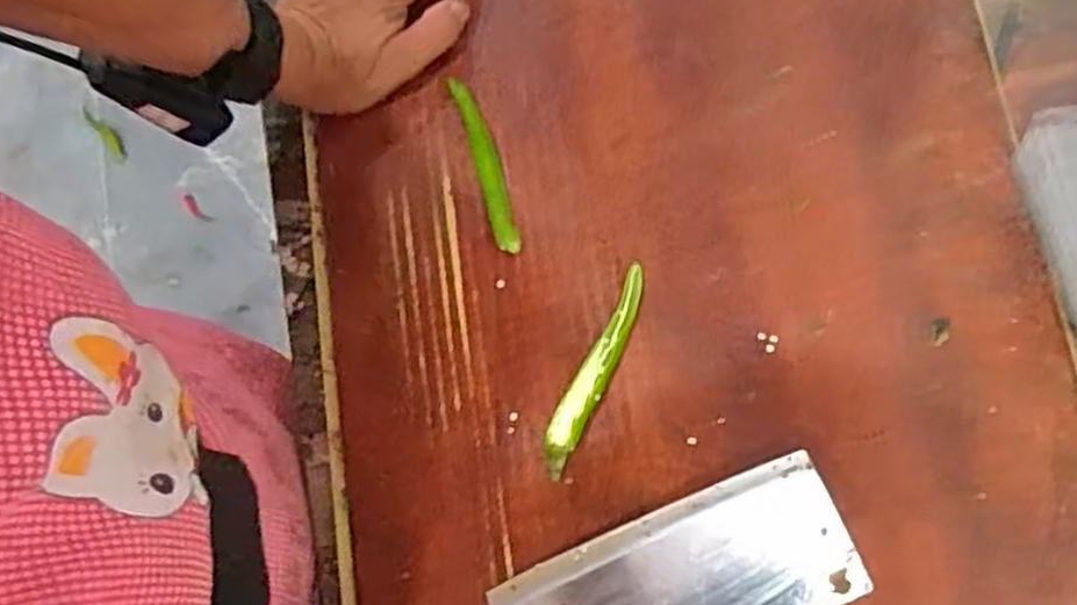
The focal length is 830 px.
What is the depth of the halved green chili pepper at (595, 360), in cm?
44.3
